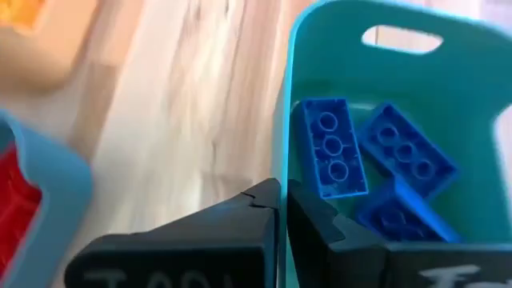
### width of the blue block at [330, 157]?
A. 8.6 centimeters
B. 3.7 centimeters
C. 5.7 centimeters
B. 3.7 centimeters

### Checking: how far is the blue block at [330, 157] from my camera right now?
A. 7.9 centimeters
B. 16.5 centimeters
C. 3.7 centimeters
B. 16.5 centimeters

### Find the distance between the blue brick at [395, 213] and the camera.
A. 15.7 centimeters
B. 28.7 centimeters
A. 15.7 centimeters

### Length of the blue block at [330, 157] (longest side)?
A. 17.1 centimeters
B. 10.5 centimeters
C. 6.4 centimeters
C. 6.4 centimeters

